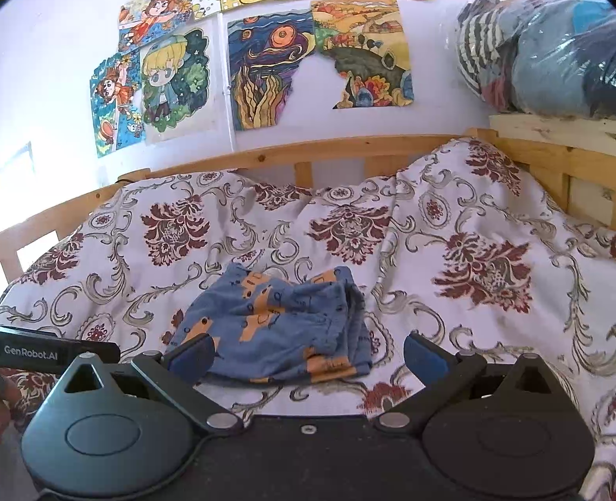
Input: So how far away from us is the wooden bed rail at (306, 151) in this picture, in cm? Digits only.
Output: 74.4
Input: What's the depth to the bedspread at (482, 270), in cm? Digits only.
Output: 36.3
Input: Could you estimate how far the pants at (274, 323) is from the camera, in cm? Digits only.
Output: 30.8
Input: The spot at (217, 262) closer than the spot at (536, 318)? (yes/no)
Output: no
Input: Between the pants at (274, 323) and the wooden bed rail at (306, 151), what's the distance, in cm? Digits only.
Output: 55.2
